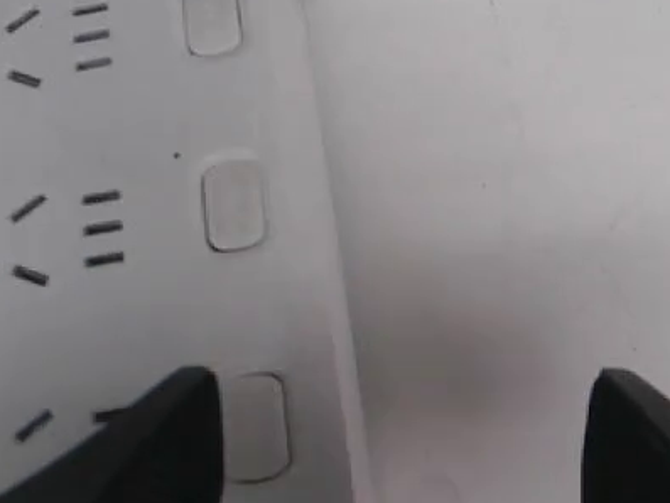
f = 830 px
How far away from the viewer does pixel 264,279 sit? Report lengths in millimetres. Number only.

156

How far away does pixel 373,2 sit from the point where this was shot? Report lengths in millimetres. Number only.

199

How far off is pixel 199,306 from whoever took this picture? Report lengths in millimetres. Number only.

156

